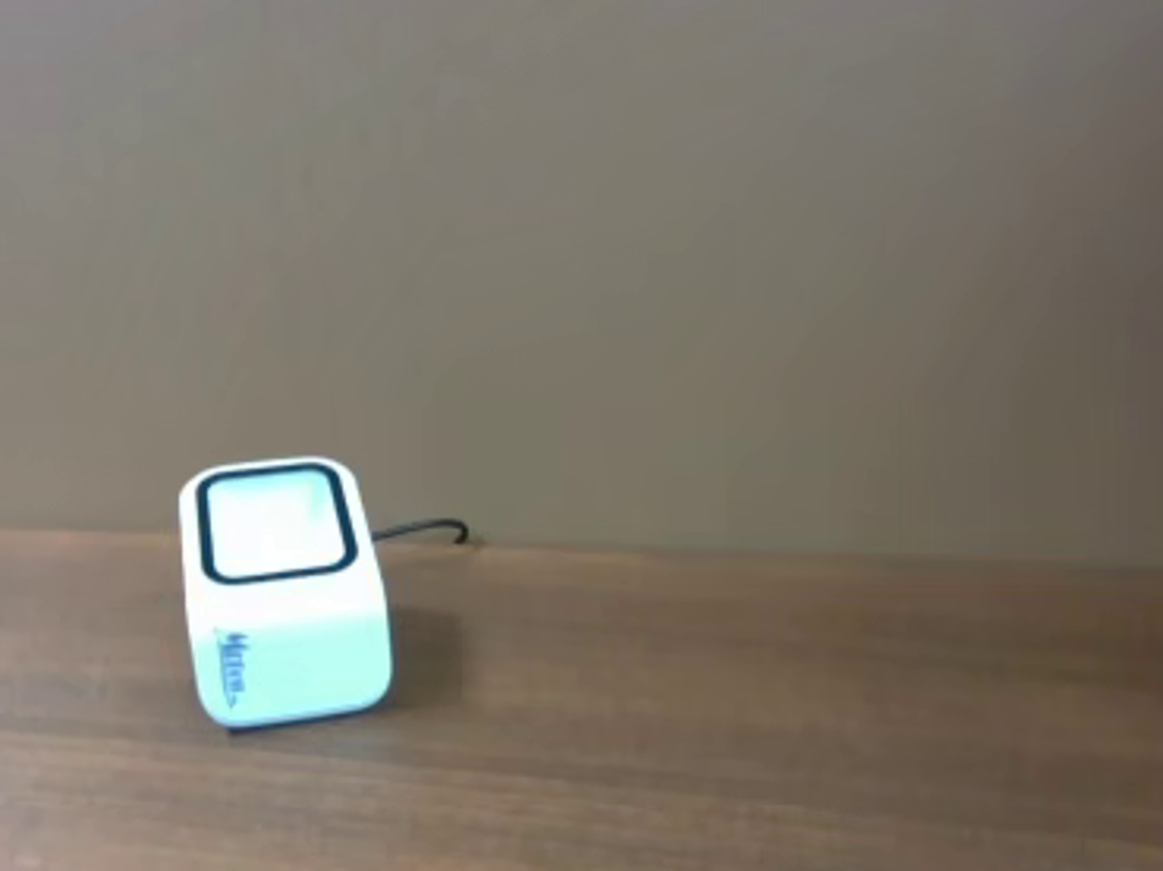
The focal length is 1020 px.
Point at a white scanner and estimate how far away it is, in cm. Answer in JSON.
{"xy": [284, 586], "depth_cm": 46.9}
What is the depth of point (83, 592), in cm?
61.5
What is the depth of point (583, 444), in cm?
61.9
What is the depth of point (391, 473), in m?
0.649
